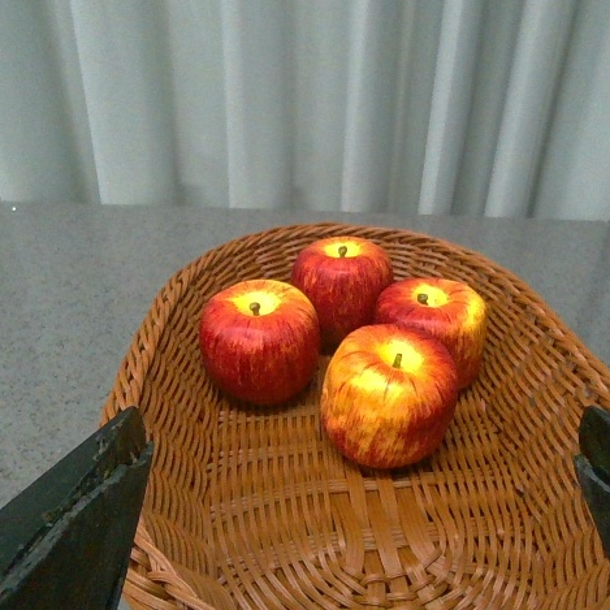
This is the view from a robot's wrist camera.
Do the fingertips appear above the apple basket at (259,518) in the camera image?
yes
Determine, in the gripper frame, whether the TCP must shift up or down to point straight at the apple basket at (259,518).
down
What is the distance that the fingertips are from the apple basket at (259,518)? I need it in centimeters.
16.6
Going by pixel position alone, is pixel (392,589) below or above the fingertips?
below
